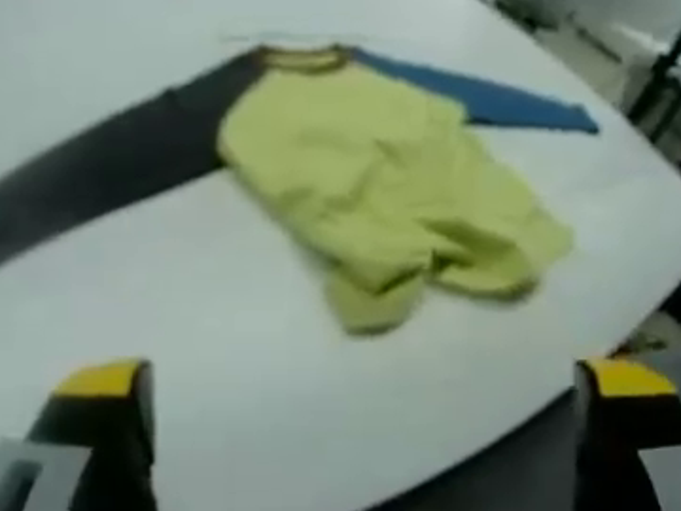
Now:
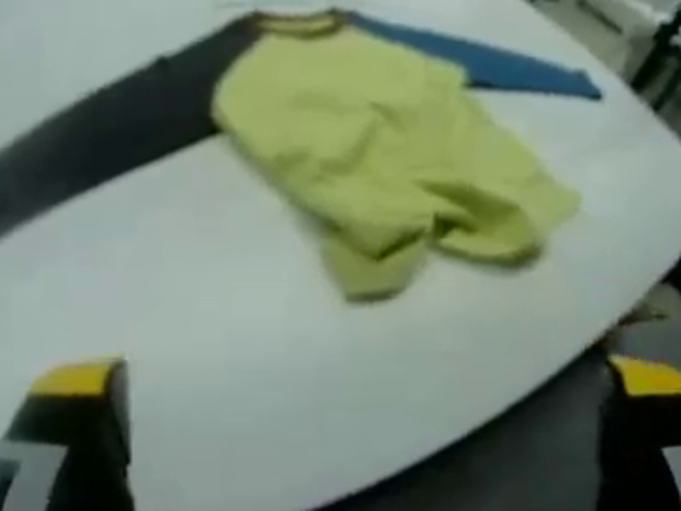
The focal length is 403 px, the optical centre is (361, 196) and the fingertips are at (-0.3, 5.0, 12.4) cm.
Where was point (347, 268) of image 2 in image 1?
[348, 303]
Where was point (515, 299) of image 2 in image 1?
[511, 332]
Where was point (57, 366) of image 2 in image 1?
[80, 368]
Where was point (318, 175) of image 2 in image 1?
[322, 212]
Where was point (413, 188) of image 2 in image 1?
[413, 225]
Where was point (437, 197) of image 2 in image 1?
[436, 235]
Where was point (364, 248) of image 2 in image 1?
[365, 284]
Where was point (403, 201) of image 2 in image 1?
[403, 238]
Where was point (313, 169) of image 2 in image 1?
[317, 206]
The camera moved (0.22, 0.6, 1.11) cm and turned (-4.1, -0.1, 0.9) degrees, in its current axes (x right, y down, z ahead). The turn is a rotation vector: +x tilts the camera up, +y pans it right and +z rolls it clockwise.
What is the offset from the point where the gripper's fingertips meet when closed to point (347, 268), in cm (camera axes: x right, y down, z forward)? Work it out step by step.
Same point in image 1: (348, 303)
Lens distortion: small
Corrected for the turn = (348, 303) rotated by (4.1, 0.1, -0.9) degrees = (350, 273)
Parallax in y = 273 − 268 = 5 px, too small to triangulate
Depth by eye ≈ 27.7 cm
Right of the camera = (x − centre x) × depth / focal length = (347 − 361) × 27.7 / 403 = -1.0 cm
Down from the camera = (y − centre y) × depth / focal length = (268 − 196) × 27.7 / 403 = 4.9 cm
Offset = (right, down, depth) − fingertips = (-1.0, 4.9, 27.7) − (-0.3, 5.0, 12.4) = (-0.7, -0.1, 15.3) cm
Is that point where the fingertips would close? no
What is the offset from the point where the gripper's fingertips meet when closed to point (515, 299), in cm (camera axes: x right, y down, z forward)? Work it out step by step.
Same point in image 1: (511, 332)
Lens distortion: too large to triangulate
Depth by eye ≈ 29.9 cm
Right of the camera ≈ 12.3 cm
Down from the camera ≈ 8.3 cm
Offset = (right, down, depth) − fingertips = (12.3, 8.3, 29.9) − (-0.3, 5.0, 12.4) = (12.6, 3.3, 17.5) cm
Is that point where the fingertips would close? no
